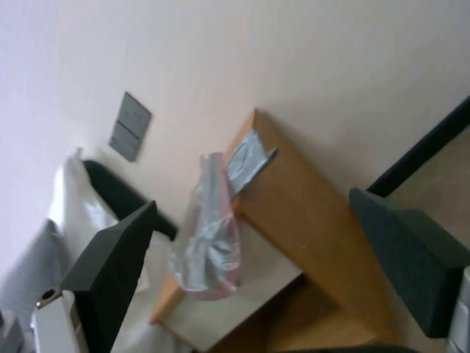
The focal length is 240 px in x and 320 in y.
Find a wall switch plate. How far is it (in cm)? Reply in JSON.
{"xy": [129, 126], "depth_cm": 75.5}
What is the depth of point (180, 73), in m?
0.652
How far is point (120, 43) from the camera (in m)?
0.642
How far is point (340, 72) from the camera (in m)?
0.585
